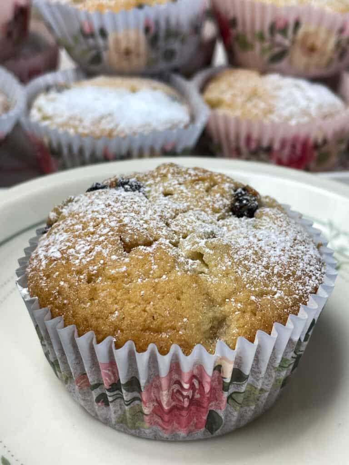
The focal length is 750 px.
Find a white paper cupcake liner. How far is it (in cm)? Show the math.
Pixel: (174, 373)
Opposite edges: (58, 376), (300, 357)
Span in pixels = √((300 − 58)² + (376 − 357)²) = 243 px
Real span ≈ 5.7 cm
Depth = focal length × real span / span in pixels = 750 × 5.7 / 243 = 17.6 cm
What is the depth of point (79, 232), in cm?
18.9
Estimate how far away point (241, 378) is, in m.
0.174
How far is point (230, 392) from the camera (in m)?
0.177
